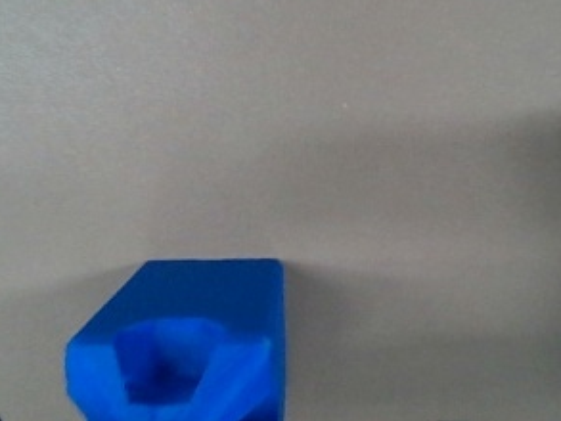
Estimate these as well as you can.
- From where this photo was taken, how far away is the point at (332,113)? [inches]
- The camera is 9.2 inches from the point at (332,113).
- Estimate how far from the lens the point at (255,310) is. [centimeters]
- I'd say 18.1 centimeters.
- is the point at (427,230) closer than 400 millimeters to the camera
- yes
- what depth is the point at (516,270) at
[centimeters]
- 23.9 centimeters.
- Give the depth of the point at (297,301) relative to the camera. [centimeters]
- Looks like 24.3 centimeters.
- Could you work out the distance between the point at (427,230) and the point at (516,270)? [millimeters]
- That's roughly 31 millimeters.
